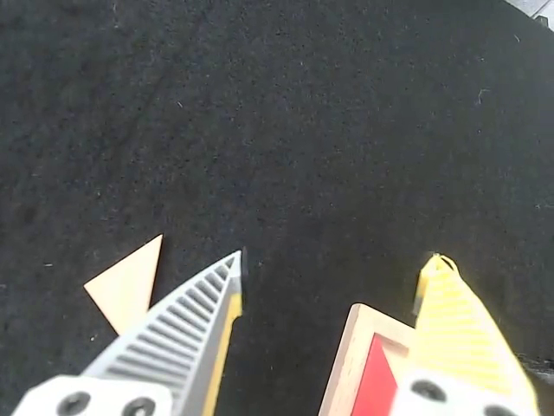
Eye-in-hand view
[INFO] farther from lens, the pale triangle at (131,281) or point (268,83): point (268,83)
